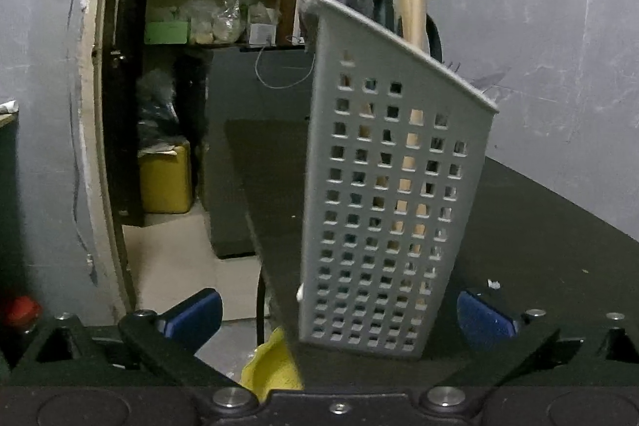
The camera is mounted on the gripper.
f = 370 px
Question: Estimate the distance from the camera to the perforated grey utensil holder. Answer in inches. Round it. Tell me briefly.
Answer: That's 6 inches.

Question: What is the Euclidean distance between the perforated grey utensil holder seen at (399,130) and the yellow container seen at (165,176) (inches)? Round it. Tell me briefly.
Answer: roughly 71 inches

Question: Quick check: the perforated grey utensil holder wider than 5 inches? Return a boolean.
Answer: False

